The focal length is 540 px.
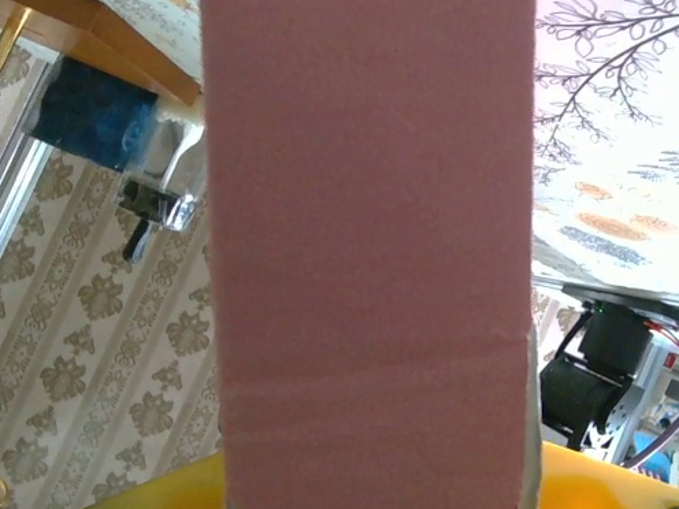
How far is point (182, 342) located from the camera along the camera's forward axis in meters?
0.85

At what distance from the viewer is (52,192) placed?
2.734 ft

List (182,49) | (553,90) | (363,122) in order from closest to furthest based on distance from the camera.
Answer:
1. (363,122)
2. (553,90)
3. (182,49)

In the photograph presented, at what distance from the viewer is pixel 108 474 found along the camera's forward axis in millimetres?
853

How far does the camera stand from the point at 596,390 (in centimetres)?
50.2

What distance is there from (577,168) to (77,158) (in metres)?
0.80

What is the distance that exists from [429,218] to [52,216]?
90.2cm

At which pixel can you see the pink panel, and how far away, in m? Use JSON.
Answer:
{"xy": [363, 189], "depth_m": 0.047}

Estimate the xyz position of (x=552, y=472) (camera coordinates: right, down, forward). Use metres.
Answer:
(0.028, 0.029, 0.069)

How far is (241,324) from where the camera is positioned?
4.9 centimetres

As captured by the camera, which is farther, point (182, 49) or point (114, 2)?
point (182, 49)

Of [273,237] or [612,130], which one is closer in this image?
[273,237]

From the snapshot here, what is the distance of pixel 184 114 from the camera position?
0.43m

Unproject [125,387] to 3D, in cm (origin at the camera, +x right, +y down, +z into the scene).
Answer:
(-32.7, 20.5, 84.9)

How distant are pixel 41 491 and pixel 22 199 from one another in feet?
1.46

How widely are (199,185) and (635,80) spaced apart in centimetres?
38.3

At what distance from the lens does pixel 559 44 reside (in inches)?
4.98

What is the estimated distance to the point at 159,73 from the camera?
357mm
